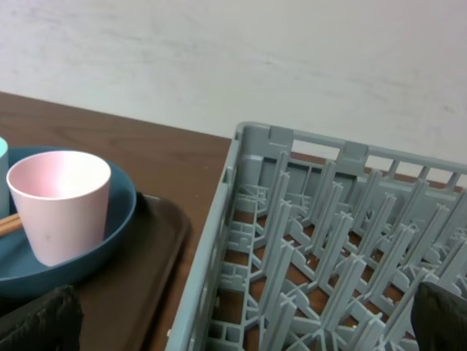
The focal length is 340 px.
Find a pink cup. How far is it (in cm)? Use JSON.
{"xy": [58, 179], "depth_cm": 30.3}
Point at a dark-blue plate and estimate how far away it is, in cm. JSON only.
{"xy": [2, 267], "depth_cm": 28.4}
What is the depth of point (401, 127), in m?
0.569
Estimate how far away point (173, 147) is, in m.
0.544
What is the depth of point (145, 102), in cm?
59.4
